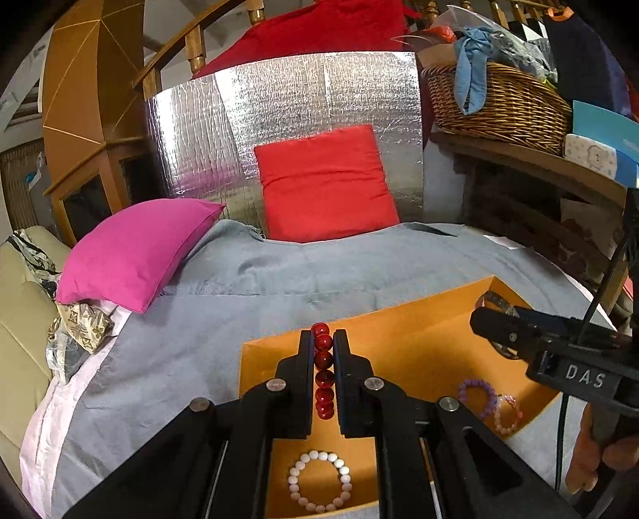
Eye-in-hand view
closer to camera: pixel [395, 222] or pixel [251, 407]? Answer in JSON.
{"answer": "pixel [251, 407]"}

At what distance from the camera does pixel [179, 173] appear? I need it in inches. No need to be exact. Answer in JSON.
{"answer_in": 30}

Between pixel [329, 280] and pixel [472, 341], what's the distance? I need it in inches. No need to be exact. Answer in JSON.
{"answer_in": 11}

Of pixel [135, 339] and pixel [217, 157], is the latter farther from the camera? Answer in JSON.
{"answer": true}

What is the depth value of pixel [329, 280]? I need it in inches. No need to be exact. Answer in JSON.
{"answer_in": 18}

Estimate, in the real 3D scene, the distance from pixel [179, 173] to pixel [395, 222]. I need it in inches. No need to be exact. Answer in JSON.
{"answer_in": 31}

How much distance separates the camera from pixel [472, 341]? I need it in inches. No need to be exact. Answer in JSON.
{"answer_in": 11}

